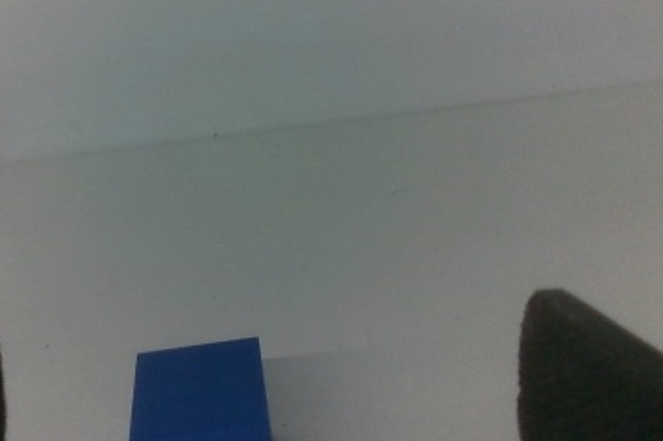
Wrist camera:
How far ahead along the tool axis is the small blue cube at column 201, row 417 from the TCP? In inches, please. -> 5.9 in
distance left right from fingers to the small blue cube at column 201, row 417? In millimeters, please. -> 16 mm to the left
